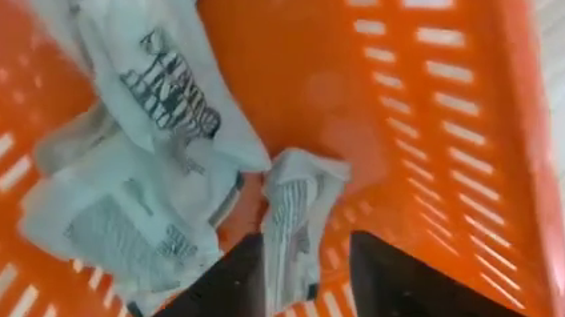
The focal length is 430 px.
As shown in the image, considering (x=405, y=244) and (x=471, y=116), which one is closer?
(x=471, y=116)

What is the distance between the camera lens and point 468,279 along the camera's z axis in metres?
0.12

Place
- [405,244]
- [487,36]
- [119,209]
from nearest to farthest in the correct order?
[487,36] → [119,209] → [405,244]

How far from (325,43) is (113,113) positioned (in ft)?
0.18

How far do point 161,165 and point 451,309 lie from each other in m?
0.06

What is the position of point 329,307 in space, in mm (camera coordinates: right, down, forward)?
(15, 47, 135)

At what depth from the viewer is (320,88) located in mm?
116

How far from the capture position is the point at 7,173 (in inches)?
3.66

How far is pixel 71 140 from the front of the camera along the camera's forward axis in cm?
9.6

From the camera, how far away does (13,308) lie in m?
0.08

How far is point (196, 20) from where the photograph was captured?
9.4 centimetres

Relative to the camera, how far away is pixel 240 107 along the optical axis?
0.372ft

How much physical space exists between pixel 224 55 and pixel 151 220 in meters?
0.04

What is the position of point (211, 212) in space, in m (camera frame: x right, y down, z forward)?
(-0.018, 0.013, 0.105)

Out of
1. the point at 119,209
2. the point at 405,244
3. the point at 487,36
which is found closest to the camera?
the point at 487,36

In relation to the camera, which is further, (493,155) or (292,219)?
(292,219)

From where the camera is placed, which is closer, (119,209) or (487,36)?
(487,36)

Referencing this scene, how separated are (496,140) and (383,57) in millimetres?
34

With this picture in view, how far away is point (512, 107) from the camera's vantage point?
0.07 metres

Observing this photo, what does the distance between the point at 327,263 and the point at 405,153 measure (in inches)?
1.73

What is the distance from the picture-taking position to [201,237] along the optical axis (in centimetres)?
10.3

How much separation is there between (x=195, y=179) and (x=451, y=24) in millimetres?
62

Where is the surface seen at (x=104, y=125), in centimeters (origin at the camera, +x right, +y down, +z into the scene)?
(-4.0, -0.7, 9.6)
